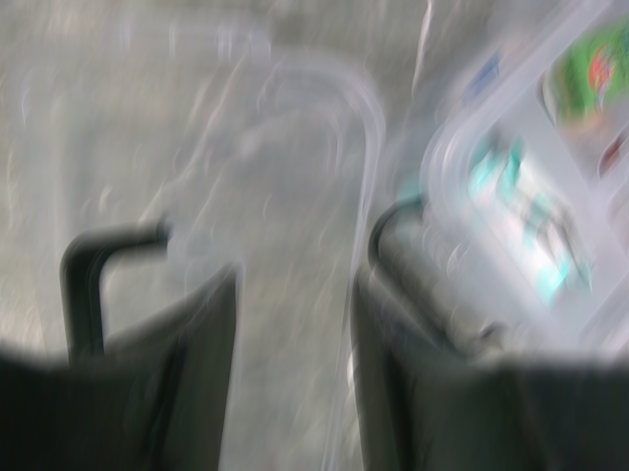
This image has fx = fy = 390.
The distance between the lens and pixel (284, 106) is 25.8 cm.
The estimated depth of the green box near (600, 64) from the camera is 17.6 cm.
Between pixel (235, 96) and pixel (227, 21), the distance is 4.5 cm.
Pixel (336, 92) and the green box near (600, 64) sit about 14.9 cm from each other.
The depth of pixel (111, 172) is 23.2 cm.
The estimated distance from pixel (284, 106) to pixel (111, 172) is 11.7 cm.
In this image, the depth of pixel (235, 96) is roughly 24.8 cm.
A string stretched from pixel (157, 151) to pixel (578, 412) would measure 24.9 cm.
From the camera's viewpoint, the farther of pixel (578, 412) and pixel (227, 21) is pixel (227, 21).
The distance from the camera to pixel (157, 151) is 23.8 cm.
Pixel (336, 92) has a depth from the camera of 26.6 cm.
